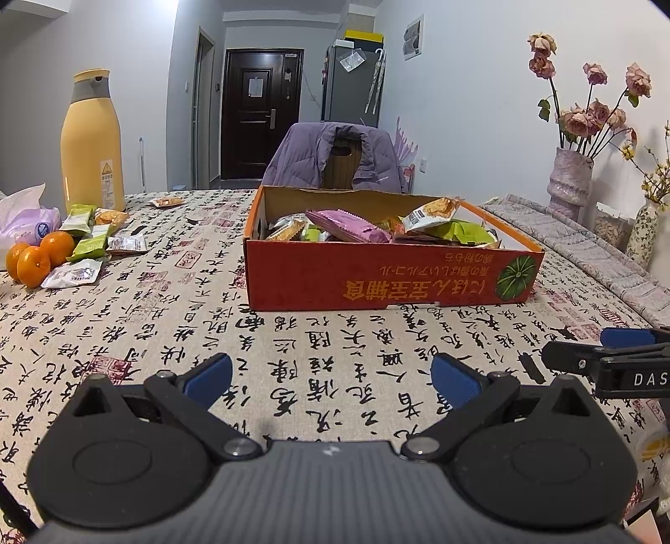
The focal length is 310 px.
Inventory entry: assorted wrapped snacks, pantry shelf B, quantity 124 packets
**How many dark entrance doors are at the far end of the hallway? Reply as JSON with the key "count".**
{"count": 1}

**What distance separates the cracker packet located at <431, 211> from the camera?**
Around 34.7 cm

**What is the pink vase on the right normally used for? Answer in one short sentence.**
It is used for holding and displaying flowers.

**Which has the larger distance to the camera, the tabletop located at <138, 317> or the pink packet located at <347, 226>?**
The pink packet

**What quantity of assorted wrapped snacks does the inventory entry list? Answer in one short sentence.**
The entry lists 124 packets.

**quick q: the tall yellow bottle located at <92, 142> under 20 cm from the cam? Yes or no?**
No

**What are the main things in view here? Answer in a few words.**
Snack box, oranges, yellow flask, vases, flowers, chair, door

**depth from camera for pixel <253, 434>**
Around 16.4 cm

